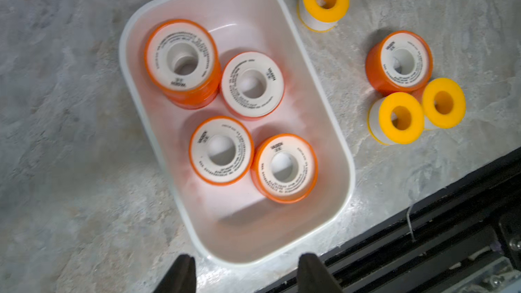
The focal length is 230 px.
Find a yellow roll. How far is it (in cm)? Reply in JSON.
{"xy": [442, 99], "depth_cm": 28.6}
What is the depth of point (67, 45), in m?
0.267
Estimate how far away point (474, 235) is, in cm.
29.2
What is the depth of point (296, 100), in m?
0.271
